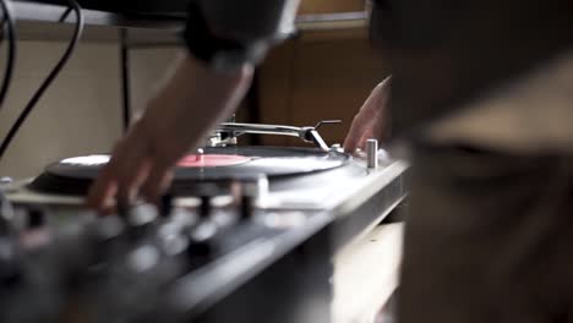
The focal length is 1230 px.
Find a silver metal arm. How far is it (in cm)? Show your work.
Pixel: (274, 130)
Opposite edges: (217, 129), (338, 122)
Span in pixels = sqrt((338 - 217)^2 + (129 - 122)^2) = 121 px
Real span: about 15.2 cm
Distance from the camera = focal length * real span / span in pixels = 1230 * 15.2 / 121 = 154.5 cm
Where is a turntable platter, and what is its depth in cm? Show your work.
Pixel: (198, 167)
Opposite edges: (32, 181), (350, 157)
Span in pixels = sqrt((350 - 32)^2 + (181 - 157)^2) = 319 px
Real span: about 31.9 cm
Distance from the camera = focal length * real span / span in pixels = 1230 * 31.9 / 319 = 123.0 cm
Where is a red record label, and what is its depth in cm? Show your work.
Pixel: (212, 160)
Opposite edges: (178, 163), (250, 159)
Span in pixels = sqrt((250 - 178)^2 + (163 - 159)^2) = 72 px
Real span: about 7.5 cm
Distance from the camera = focal length * real span / span in pixels = 1230 * 7.5 / 72 = 128.1 cm
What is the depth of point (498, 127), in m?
0.92
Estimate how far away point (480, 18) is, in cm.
95.1
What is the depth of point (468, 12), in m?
0.95
